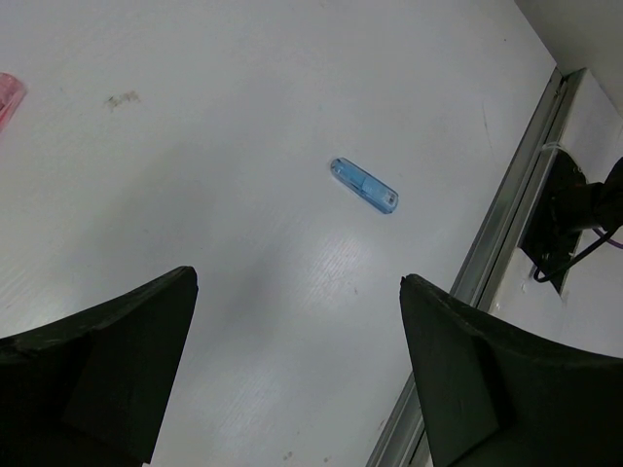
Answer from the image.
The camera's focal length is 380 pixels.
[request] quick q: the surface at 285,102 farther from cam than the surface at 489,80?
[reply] no
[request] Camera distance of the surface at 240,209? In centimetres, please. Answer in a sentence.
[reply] In this image, the depth of the surface at 240,209 is roughly 34.7cm.
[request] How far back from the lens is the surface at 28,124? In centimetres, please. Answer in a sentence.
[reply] In camera coordinates, the surface at 28,124 has a depth of 27.9cm.
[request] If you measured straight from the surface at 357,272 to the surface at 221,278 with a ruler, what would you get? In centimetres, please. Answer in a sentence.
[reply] The segment joining the surface at 357,272 and the surface at 221,278 has a length of 14.2cm.
